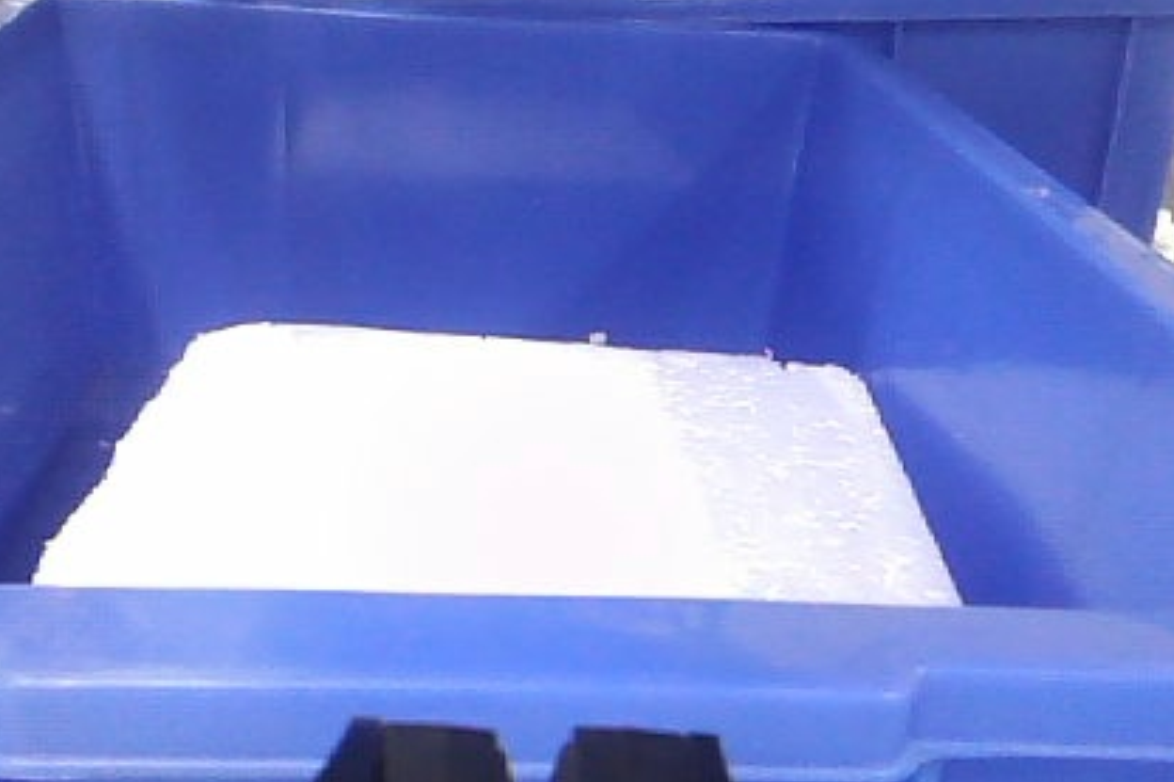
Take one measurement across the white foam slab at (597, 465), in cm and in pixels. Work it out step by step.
Actual size: about 24.6 cm
Opposite edges: (114, 454), (904, 472)
Size in pixels = sqrt((904 - 114)^2 + (472 - 454)^2) = 790 px
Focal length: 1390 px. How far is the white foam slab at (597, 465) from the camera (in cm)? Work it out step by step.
Distance from the camera = focal length * actual size / size in pixels = 1390 * 24.6 / 790 = 43.3 cm
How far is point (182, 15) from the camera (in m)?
0.598
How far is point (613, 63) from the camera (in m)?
0.605
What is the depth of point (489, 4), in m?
0.620
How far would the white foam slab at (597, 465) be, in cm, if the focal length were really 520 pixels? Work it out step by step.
Distance from the camera = focal length * actual size / size in pixels = 520 * 24.6 / 790 = 16.2 cm
